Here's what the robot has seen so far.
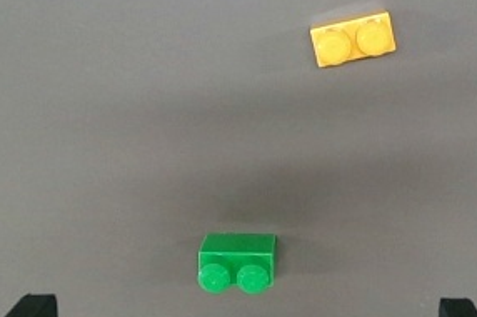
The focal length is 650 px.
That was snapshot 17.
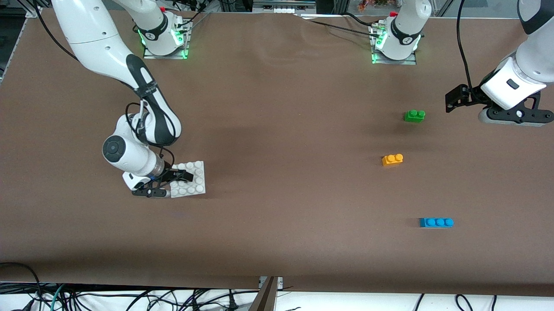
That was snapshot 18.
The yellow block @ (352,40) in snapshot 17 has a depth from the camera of 495 mm.
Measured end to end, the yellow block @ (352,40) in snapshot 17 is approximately 61 mm.
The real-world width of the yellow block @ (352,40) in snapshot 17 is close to 32 mm.
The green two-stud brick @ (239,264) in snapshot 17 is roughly 63 mm across.
